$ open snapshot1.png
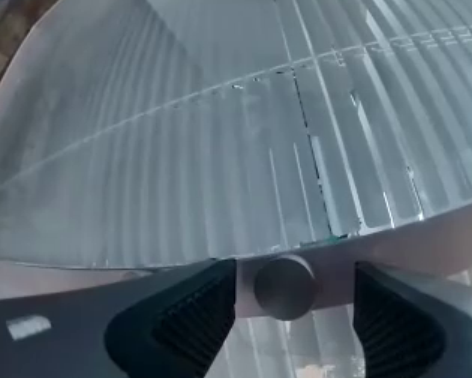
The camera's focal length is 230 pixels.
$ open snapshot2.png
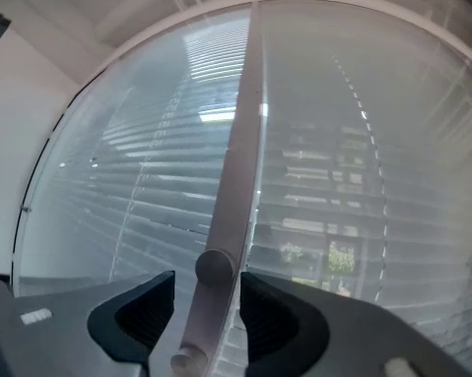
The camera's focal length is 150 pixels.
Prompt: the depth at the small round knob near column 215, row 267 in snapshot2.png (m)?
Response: 0.107 metres

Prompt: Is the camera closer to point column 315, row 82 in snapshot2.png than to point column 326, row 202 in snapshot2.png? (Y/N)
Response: N

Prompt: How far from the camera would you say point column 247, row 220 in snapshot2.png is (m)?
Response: 0.126 metres

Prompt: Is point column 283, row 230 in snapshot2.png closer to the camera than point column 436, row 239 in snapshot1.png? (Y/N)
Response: N

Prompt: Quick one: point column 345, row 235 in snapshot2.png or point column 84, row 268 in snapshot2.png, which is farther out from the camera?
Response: point column 84, row 268 in snapshot2.png

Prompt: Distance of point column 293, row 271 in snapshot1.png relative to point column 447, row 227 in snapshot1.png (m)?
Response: 0.084 metres

